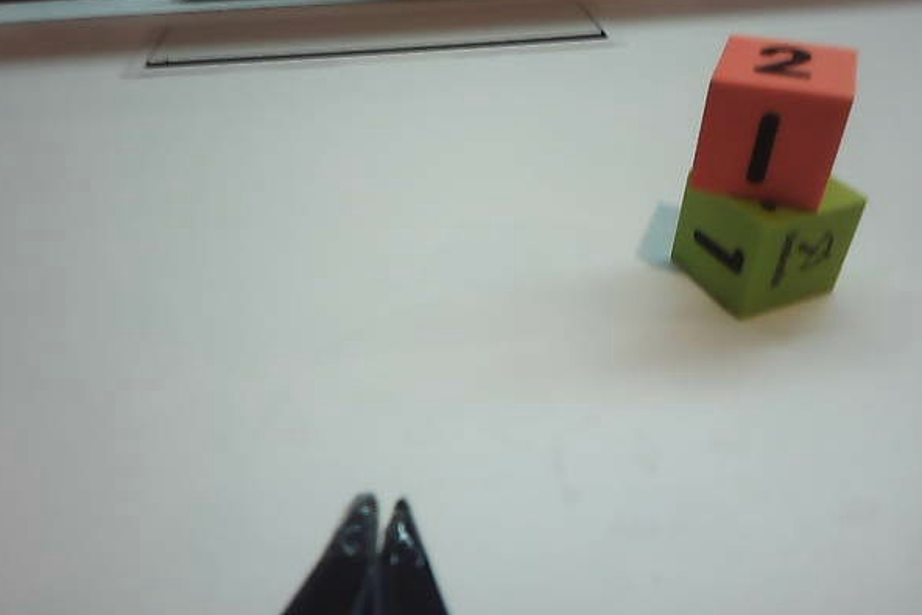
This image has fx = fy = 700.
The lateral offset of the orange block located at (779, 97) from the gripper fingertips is 0.130 m to the right.
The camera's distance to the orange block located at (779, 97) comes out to 0.267 m.
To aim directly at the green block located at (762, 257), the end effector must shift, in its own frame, down.
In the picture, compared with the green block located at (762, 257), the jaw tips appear lower.
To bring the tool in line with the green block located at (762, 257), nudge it right.
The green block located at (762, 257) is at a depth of 0.290 m.
